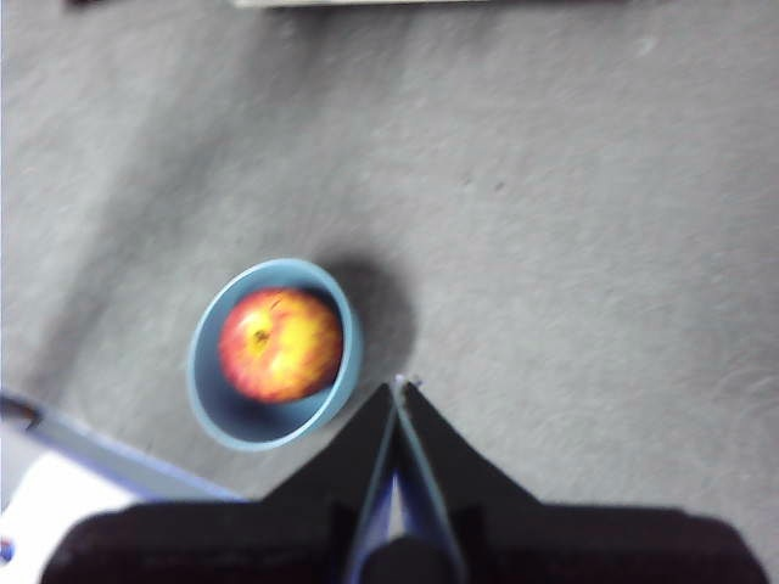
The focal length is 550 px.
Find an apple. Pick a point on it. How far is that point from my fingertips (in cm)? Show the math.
Where the fingertips would meet: at (398, 396), depth ≈ 13.4 cm
Apple: at (280, 340), depth ≈ 33.7 cm
Forward = object depth - fingertip depth = 33.7 - 13.4 = 20.3 cm
Right of the fingertips ≈ -7.3 cm
Down from the fingertips ≈ 0.5 cm
Distance = √(forward² + right² + down²) = √(20.3² + (-7.3)² + 0.5²) = 21.6 cm
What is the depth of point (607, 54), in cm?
37.7
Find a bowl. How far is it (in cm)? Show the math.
Location: (241, 422)
Edges: (190, 401), (352, 308)
Apparent size = √((352 - 190)² + (401 - 308)²) = 187 px
Physical size ≈ 12.3 cm
Distance = focal length × physical size / apparent size = 550 × 12.3 / 187 = 36.2 cm
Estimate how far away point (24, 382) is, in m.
0.511
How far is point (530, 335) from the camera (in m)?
0.343
